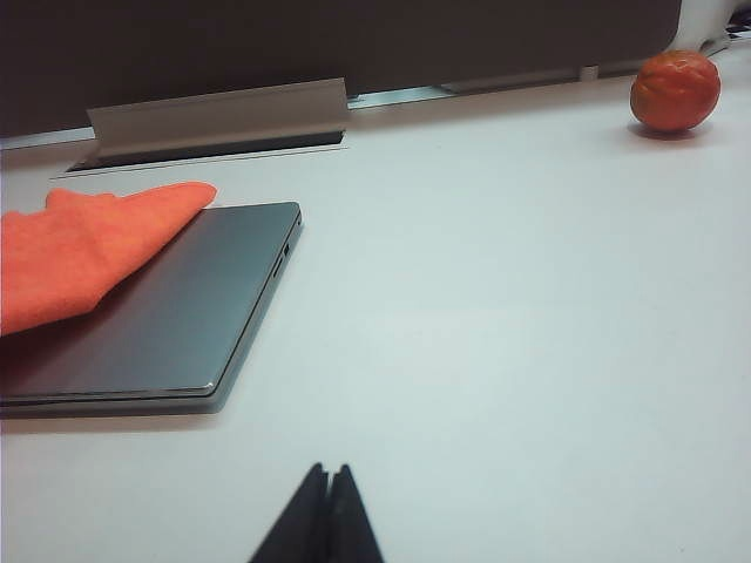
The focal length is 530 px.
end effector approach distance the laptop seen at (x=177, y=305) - 0.238 m
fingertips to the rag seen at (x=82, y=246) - 0.368 m
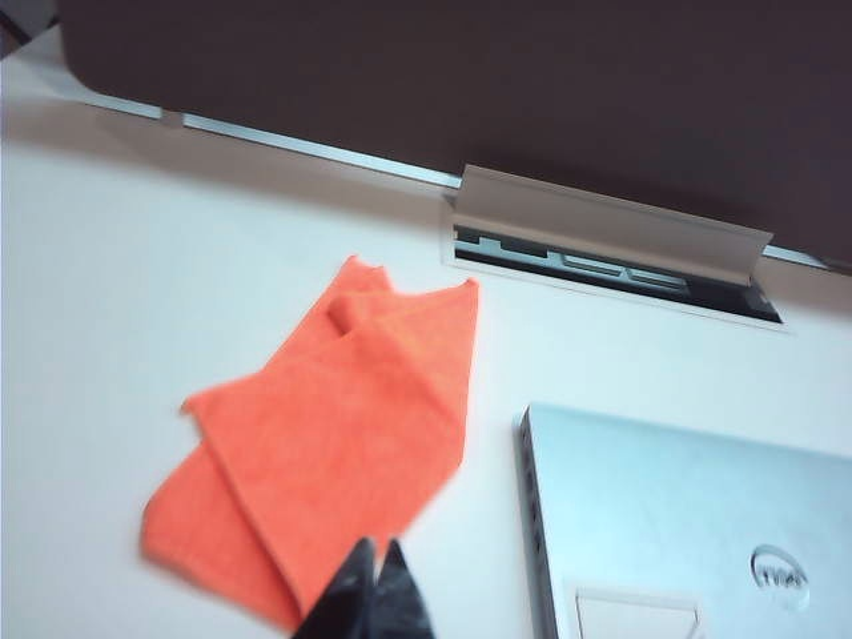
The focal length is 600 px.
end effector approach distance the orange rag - 0.243 m
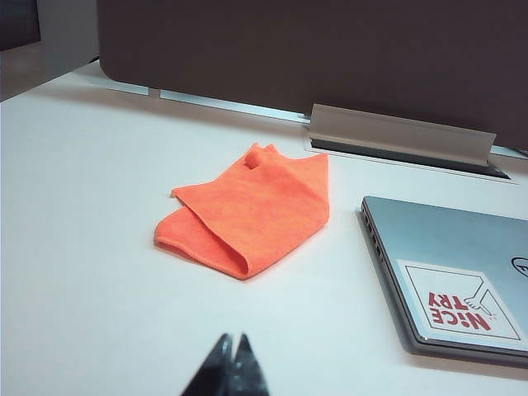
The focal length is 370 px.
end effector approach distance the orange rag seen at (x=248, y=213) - 0.300 m
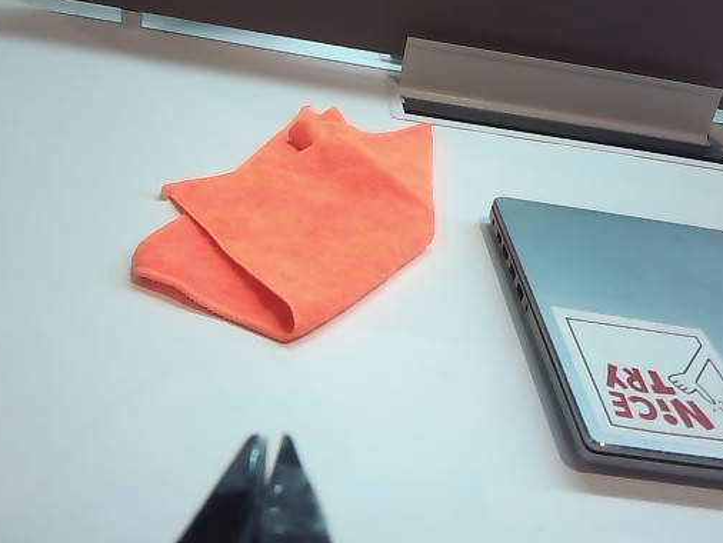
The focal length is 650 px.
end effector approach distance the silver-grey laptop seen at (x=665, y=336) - 0.219 m
